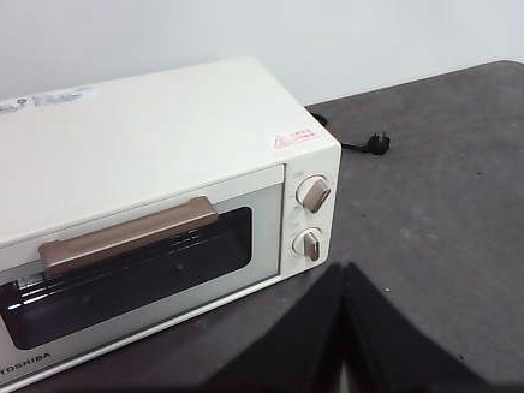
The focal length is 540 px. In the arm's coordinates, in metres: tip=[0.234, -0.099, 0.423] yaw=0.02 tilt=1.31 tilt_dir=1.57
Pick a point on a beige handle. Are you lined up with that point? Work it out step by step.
Beige handle: at (61, 255)
Going straight down, the gripper lands: below the picture
Offset right in the picture ≈ -0.194 m
Offset up in the picture ≈ 0.207 m
Picture right, in the arm's axes = (cos(yaw), sin(yaw)) = (cos(0.02), sin(0.02)) = (1.000, 0.020)
Picture up, in the arm's axes = (-sin(yaw), cos(yaw)) = (-0.020, 1.000)
Move = offset right × picture right + offset up × picture up = -0.194 × (1.000, 0.020) + 0.207 × (-0.020, 1.000) = (-0.198, 0.203) m
Goal = tip + move = (0.234, -0.099) + (-0.198, 0.203) = (0.036, 0.104) m
Length of the move = √((-0.198)² + 0.203²) = 0.284 m
Lined up (within 0.02 m)? 0.284 ≥ 0.02, so no
